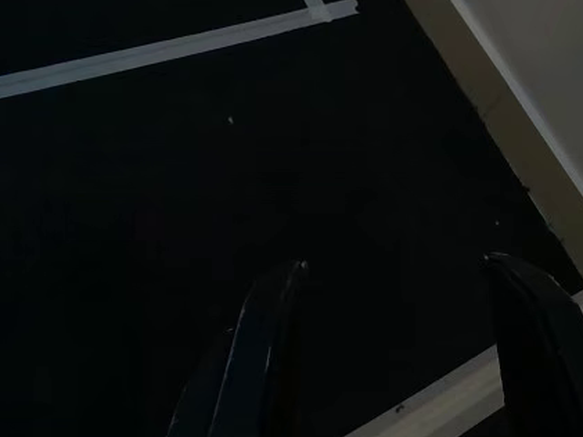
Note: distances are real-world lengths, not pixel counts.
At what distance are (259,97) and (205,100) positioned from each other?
8.5 cm

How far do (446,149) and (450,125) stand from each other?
5.0cm

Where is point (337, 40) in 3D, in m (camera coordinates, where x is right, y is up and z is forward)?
(0.081, 0.315, 0.979)

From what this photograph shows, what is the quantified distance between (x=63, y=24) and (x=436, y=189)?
2.113 ft

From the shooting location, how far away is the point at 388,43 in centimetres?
100.2

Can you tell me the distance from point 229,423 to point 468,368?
804mm

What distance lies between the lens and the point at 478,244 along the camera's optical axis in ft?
2.885

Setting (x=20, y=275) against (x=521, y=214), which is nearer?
(x=20, y=275)

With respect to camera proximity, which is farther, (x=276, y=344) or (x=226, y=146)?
(x=226, y=146)

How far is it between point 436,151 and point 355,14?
30.3cm

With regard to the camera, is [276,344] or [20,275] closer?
[276,344]

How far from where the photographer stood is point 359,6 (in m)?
1.022

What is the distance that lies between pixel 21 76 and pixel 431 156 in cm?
63.9

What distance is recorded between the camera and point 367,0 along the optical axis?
103.2 centimetres

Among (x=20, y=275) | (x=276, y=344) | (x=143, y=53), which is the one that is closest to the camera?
(x=276, y=344)

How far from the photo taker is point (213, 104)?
2.901ft

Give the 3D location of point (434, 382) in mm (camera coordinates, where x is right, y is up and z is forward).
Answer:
(202, -230, 792)

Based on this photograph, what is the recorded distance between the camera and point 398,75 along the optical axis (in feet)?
3.210

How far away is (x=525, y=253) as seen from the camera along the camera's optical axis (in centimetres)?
89.4

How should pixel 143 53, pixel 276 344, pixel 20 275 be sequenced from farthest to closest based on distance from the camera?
1. pixel 143 53
2. pixel 20 275
3. pixel 276 344

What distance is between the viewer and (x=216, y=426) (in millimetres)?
70

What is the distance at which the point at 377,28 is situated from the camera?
101.0 cm

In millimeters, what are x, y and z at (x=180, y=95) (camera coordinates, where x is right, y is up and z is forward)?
(-170, 192, 881)
